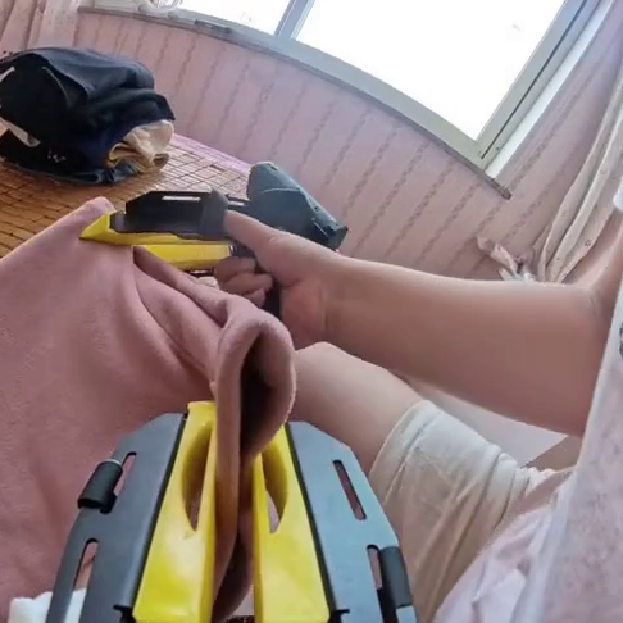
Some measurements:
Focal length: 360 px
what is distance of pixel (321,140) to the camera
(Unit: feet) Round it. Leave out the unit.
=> 6
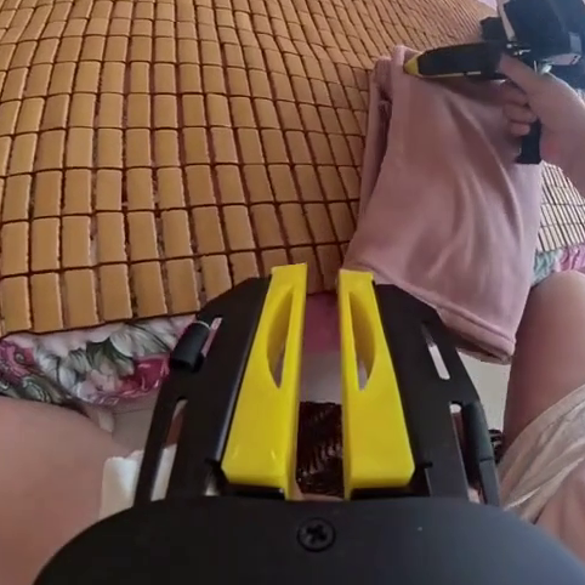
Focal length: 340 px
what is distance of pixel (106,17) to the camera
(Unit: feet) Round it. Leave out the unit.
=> 1
